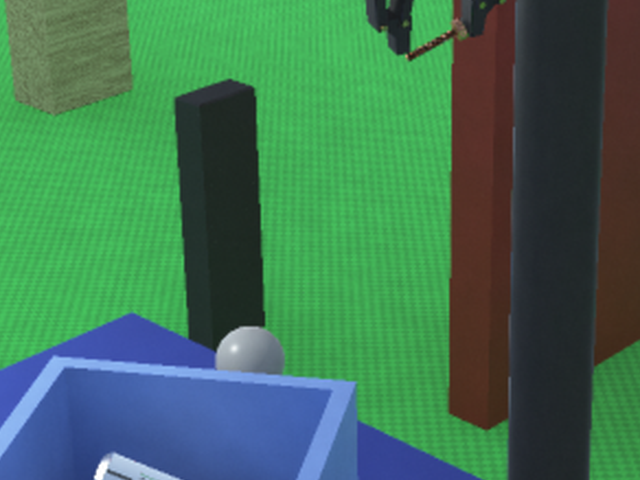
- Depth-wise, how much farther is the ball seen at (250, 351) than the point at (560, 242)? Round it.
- Around 0.5 m
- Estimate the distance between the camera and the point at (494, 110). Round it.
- Around 2.6 m
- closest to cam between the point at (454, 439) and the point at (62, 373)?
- The point at (62, 373)
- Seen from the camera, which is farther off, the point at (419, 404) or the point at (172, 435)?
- The point at (419, 404)
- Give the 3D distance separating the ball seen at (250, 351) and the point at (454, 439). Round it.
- Around 1.5 m
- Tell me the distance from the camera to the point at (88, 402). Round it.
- Around 1.1 m
